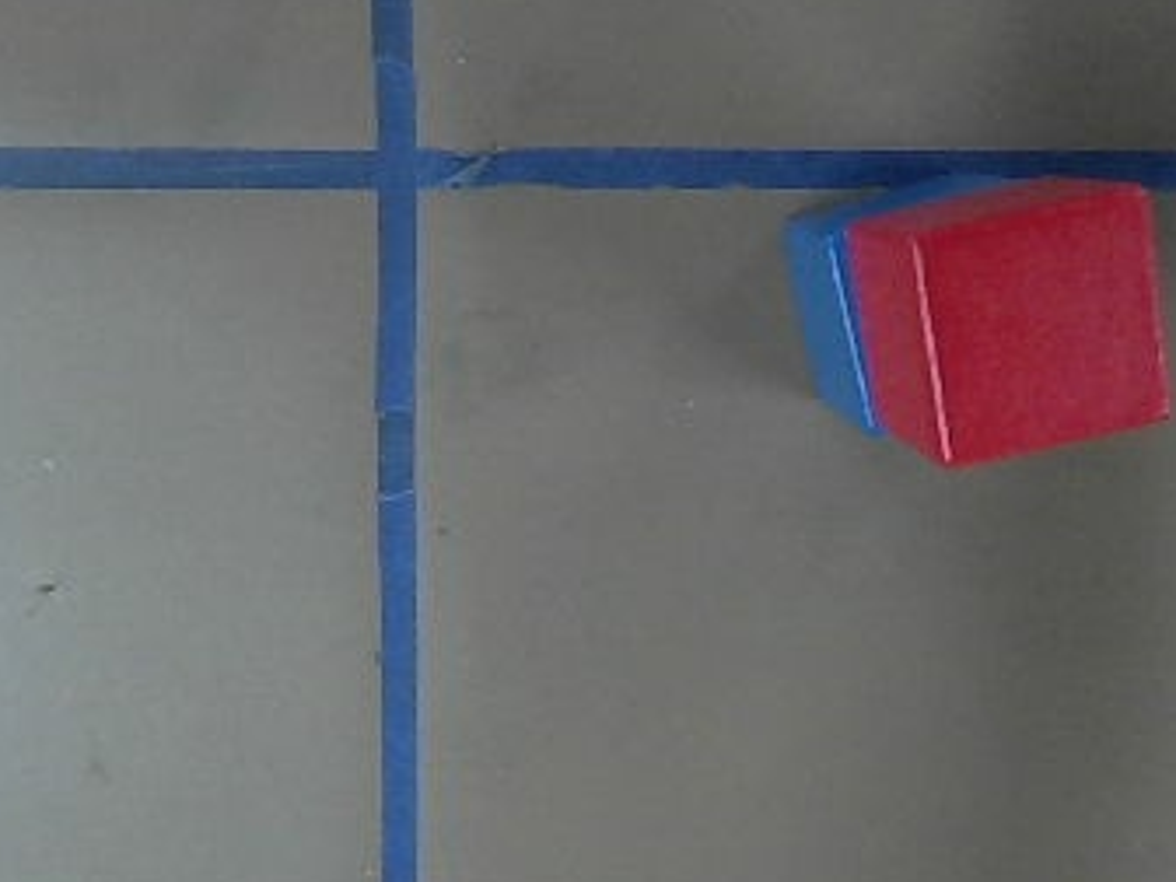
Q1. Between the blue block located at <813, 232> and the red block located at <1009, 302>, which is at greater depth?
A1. The blue block

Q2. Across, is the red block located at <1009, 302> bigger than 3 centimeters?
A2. Yes

